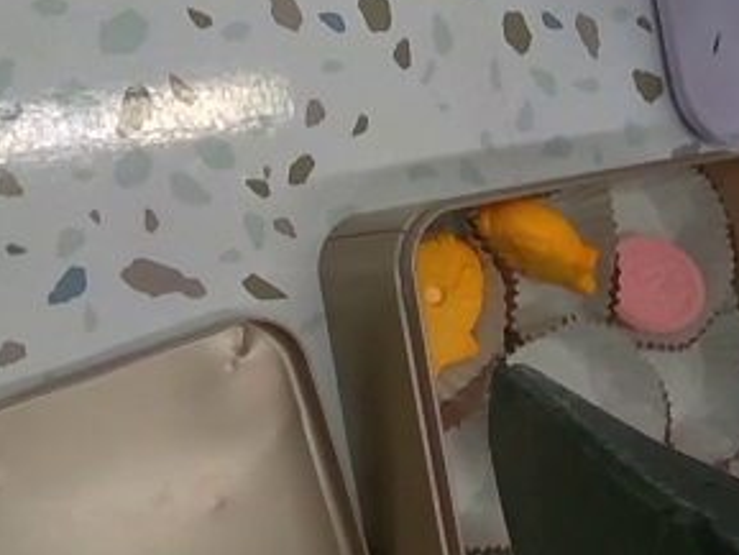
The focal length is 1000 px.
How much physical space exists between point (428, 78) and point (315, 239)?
8.5 centimetres

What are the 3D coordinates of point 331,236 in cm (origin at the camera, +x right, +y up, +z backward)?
(-1.5, 1.6, -37.4)

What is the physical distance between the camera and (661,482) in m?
0.10

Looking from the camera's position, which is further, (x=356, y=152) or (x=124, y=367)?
(x=356, y=152)

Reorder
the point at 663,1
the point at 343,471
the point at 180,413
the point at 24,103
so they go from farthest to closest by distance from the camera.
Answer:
the point at 663,1
the point at 343,471
the point at 180,413
the point at 24,103

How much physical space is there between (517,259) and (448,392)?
0.06 meters

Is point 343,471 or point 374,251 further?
point 343,471

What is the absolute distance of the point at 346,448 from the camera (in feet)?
1.25

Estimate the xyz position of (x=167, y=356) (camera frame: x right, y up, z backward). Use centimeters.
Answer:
(-7.0, -2.7, -34.1)

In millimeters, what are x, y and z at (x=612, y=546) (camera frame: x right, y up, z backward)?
(24, -27, -105)

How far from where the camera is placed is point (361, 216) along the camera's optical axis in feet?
1.23

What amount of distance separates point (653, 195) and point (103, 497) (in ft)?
0.83

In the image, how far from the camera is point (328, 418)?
1.206 feet

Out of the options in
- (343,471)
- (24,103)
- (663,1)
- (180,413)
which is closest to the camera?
(24,103)

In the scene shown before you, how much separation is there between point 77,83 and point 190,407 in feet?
0.39

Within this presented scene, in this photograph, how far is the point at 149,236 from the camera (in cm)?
34.1

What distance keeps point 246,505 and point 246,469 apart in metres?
0.01

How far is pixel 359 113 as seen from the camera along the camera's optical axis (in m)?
0.39

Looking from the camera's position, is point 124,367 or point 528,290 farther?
point 528,290

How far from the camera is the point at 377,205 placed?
39.1 cm

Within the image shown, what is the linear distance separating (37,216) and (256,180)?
0.08 m

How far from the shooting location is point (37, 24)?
32.1 centimetres

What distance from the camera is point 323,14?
0.38 meters
